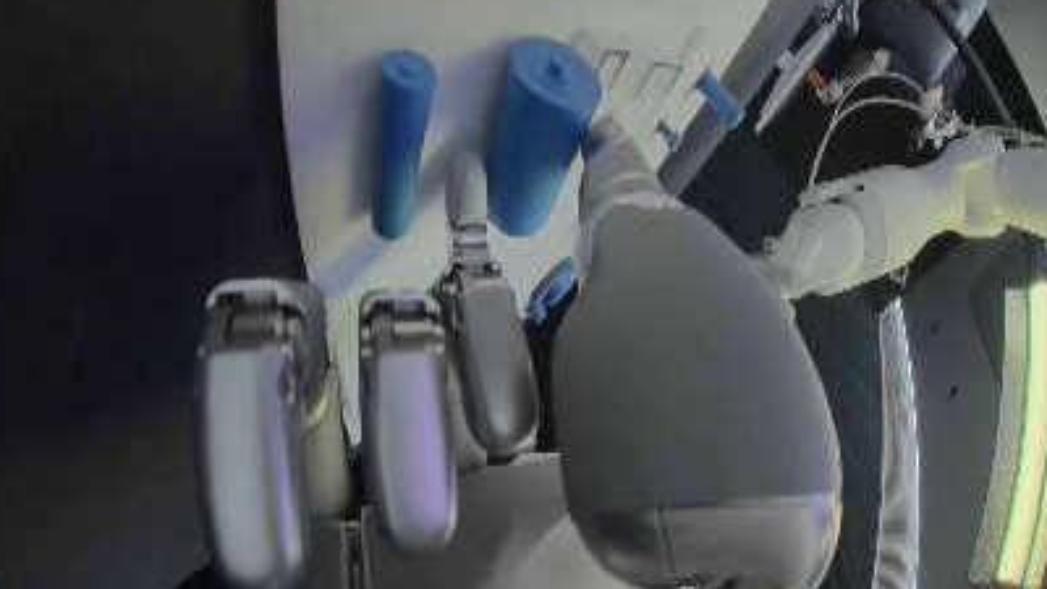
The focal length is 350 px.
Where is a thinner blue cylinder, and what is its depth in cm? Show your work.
Location: (399, 137)
Opposite edges: (398, 237), (408, 54)
Apparent size = √((408 − 398)² + (237 − 54)²) = 183 px
Actual size ≈ 4.9 cm
Depth = focal length × actual size ÷ apparent size = 350 × 4.9 ÷ 183 = 9.4 cm
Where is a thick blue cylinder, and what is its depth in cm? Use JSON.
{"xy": [548, 132], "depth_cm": 11.5}
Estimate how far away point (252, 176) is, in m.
0.077
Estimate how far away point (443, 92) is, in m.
0.109
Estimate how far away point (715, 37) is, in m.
0.237
